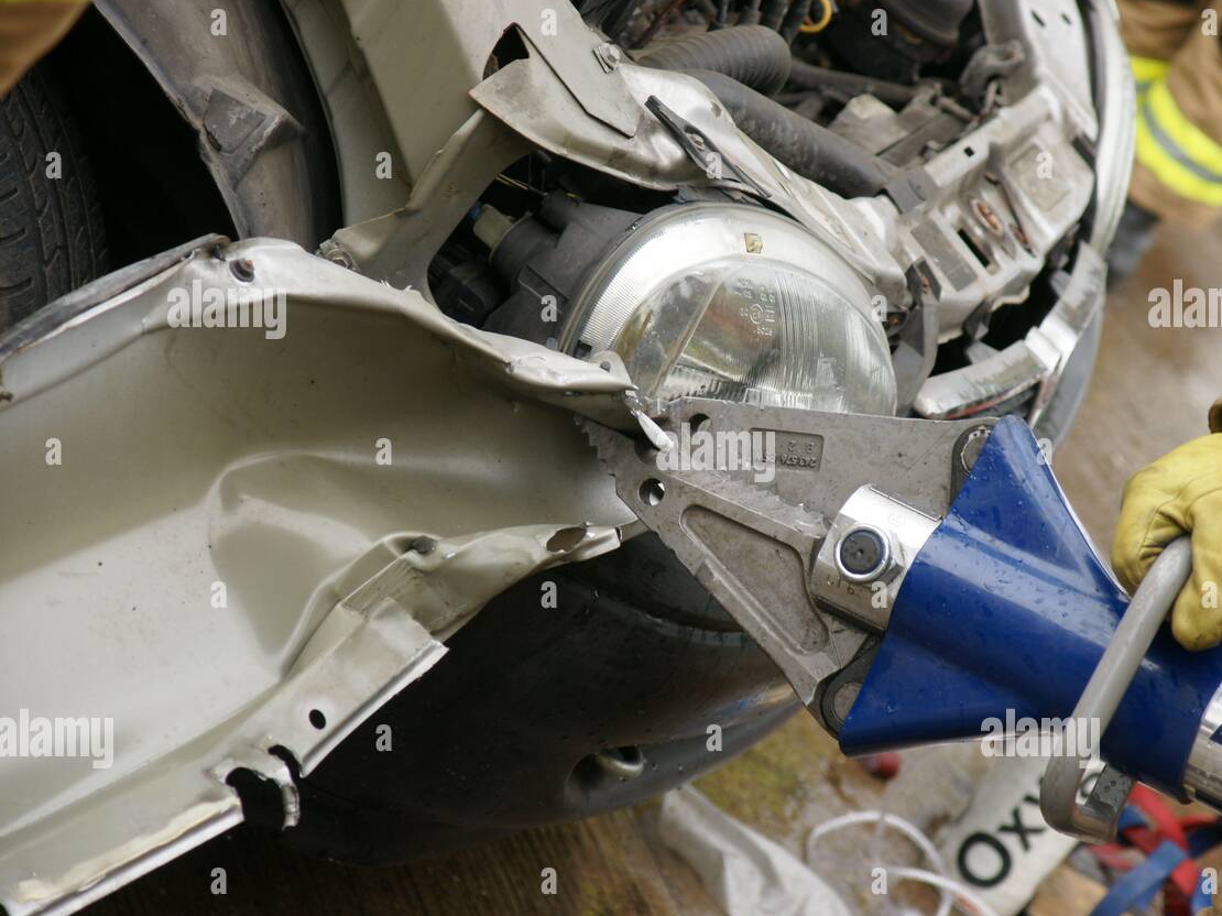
Judging by eye, the yellow leather glove is 4.1 ft from the camera.
Of the spot at pixel 170,170 and the spot at pixel 1159,753, the more distant from the viewpoint is the spot at pixel 170,170.
As the crow flies, the yellow leather glove at 1220,520 to the spot at pixel 106,684 is 2.1 ft.
The distance from the camera to the spot at pixel 1180,634 is 3.9 ft.
From where the picture was taken, the clear headlight lens is about 4.5 ft away.
Judging by eye, the hydraulic rescue spreader is 4.0 ft from the camera.
Relative to the camera, the spot at pixel 106,684 sits at a depth of 3.9 ft.
